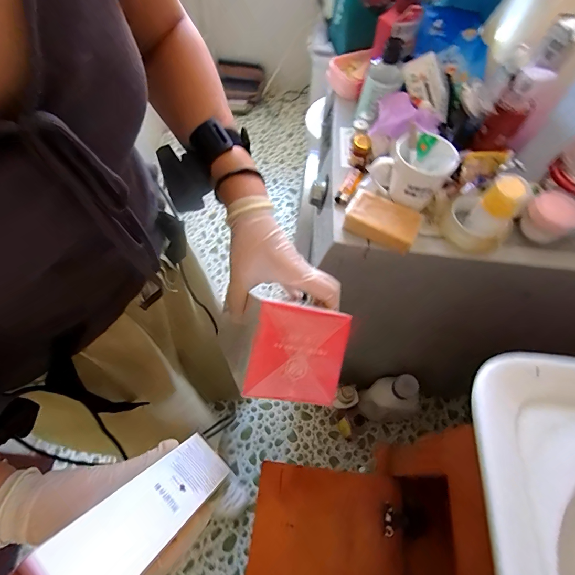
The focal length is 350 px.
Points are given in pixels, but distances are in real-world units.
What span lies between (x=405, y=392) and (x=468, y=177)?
59.7 centimetres

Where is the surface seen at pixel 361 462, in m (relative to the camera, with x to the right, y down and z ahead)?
(0.234, 0.556, 1.116)

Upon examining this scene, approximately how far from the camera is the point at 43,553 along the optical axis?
17.7cm

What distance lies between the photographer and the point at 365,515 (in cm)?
74.5

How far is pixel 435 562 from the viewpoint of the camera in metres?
0.69

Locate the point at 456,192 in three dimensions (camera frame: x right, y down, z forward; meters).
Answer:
(0.259, -0.145, 0.537)

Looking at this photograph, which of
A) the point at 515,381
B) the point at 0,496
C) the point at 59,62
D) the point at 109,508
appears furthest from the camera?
the point at 515,381

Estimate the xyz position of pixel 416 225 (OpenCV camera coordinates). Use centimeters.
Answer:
(18.4, -8.9, 50.2)

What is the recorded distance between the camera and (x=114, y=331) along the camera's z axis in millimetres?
393

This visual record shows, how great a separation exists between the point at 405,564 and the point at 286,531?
24.5 centimetres

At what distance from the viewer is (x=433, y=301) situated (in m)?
0.82

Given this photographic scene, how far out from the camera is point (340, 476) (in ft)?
2.58

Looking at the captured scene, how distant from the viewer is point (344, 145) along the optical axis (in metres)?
0.62

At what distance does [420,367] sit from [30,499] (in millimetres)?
880

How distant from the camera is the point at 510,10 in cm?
61.1

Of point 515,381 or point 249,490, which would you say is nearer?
point 515,381

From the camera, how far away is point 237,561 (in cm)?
97.3

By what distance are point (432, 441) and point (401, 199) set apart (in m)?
0.37

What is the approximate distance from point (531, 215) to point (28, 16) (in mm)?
591

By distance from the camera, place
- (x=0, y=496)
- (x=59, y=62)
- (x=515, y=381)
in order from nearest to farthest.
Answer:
1. (x=59, y=62)
2. (x=0, y=496)
3. (x=515, y=381)

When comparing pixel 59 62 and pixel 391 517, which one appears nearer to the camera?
pixel 59 62

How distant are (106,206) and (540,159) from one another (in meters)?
0.70

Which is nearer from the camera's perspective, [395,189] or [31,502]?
[31,502]
